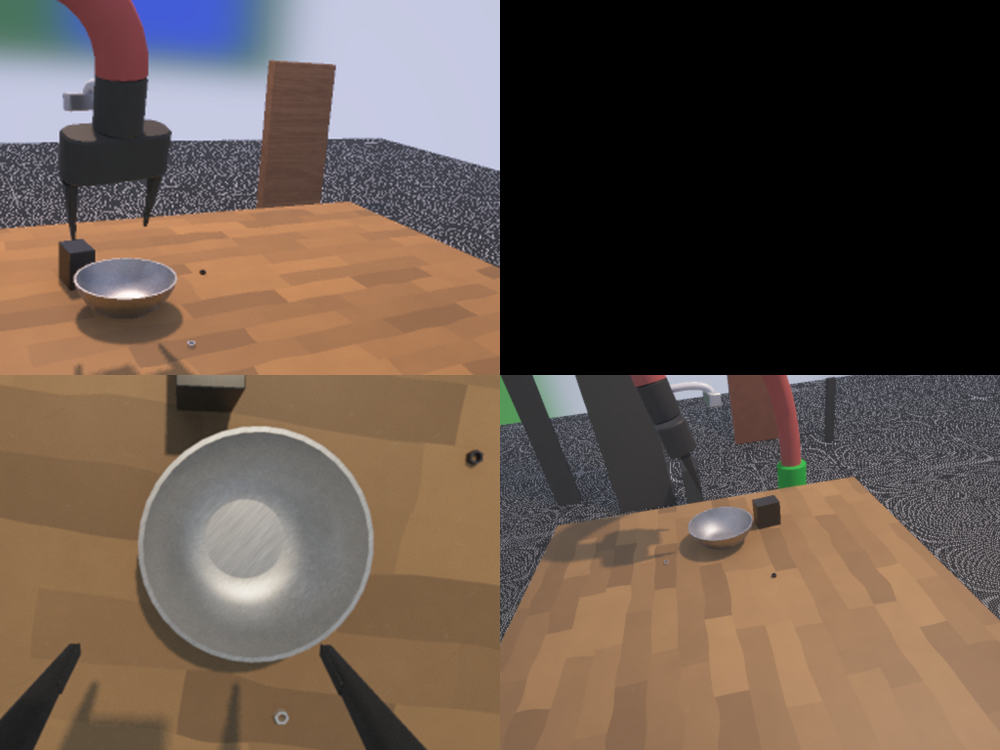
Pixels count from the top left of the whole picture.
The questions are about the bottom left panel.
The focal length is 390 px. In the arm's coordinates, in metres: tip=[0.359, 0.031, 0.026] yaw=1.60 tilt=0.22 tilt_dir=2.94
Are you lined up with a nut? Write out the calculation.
Nut: pixel (283, 718)
Going straight down, the gripper lands at: (191, 583)
Gap right in the picture ≈ 0.073 m
Gap up in the picture ≈ -0.110 m
Picture right, in the arm's axes = (cos(yaw), sin(yaw)) = (cos(1.60), sin(1.60)) = (-0.029, 1.000)
Picture up, in the arm's axes = (-sin(yaw), cos(yaw)) = (-1.000, -0.029)
Move = gap right * picture right + gap up * picture up = 0.073 * (-0.029, 1.000) + (-0.110) * (-1.000, -0.029) = (0.108, 0.076) m
Goal = tip + move = (0.359, 0.031) + (0.108, 0.076) = (0.467, 0.107) m
Distance to move = sqrt(0.108^2 + 0.076^2) = 0.132 m
Lined up (within 0.02 m)? 0.132 >= 0.02, so no
